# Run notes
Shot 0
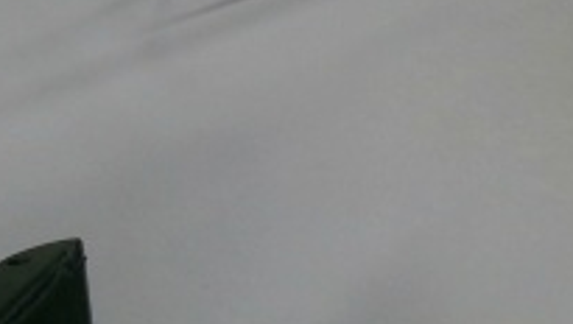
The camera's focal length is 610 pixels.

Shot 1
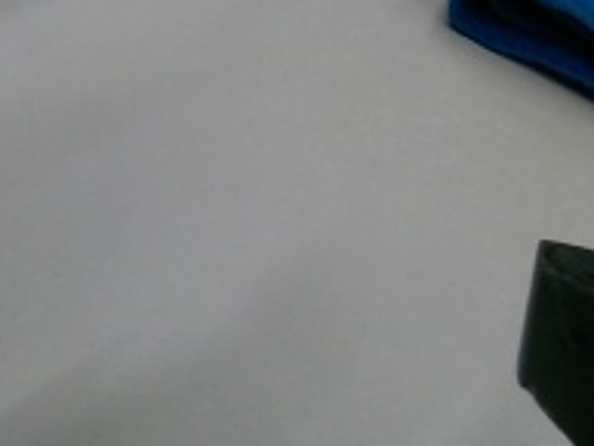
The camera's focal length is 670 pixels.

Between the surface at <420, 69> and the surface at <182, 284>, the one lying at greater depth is the surface at <420, 69>.
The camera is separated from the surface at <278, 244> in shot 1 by 16 cm.
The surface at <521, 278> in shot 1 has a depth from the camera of 17 cm.
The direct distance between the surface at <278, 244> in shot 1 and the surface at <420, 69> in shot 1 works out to 8 cm.
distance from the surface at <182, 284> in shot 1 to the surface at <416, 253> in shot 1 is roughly 6 cm
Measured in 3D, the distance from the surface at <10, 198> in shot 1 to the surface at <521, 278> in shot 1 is 12 cm.
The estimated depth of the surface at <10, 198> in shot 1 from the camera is 15 cm.
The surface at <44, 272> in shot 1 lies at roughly 14 cm from the camera.
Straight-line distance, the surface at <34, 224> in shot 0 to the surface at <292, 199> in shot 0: 7 cm.
